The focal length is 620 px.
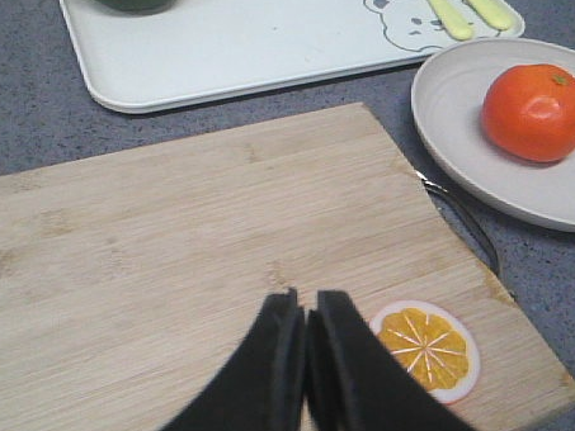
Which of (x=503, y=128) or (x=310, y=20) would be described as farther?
(x=310, y=20)

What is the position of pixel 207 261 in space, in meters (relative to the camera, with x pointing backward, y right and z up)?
(-0.344, -0.044, -0.025)

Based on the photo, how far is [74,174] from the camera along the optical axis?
37.3 cm

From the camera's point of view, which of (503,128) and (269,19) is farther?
(269,19)

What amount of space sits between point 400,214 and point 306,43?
0.20m

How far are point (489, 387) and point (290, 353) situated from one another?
0.794 feet

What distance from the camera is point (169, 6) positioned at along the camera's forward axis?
1.700ft

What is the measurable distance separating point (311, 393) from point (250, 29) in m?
0.44

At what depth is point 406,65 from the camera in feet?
1.67

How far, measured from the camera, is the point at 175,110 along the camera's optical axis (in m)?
0.44

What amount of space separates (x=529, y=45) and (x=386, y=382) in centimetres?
48.3

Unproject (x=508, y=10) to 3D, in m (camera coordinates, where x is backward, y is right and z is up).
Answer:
(-0.557, 0.201, 0.187)

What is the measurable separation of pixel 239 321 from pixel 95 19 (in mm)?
302

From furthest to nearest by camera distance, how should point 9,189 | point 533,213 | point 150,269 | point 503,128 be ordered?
1. point 503,128
2. point 533,213
3. point 9,189
4. point 150,269

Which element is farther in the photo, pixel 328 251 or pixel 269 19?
pixel 269 19

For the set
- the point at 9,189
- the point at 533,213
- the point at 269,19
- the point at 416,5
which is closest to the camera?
the point at 9,189

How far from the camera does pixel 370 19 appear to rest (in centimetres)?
54.0

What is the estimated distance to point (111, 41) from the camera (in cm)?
48.2

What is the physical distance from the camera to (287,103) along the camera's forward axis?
1.512 ft

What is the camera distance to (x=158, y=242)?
0.35m

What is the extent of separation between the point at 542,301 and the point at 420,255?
7.9 cm

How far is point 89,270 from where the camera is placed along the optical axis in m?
0.33

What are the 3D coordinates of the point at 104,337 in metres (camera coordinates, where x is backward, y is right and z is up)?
(-0.309, -0.089, -0.059)
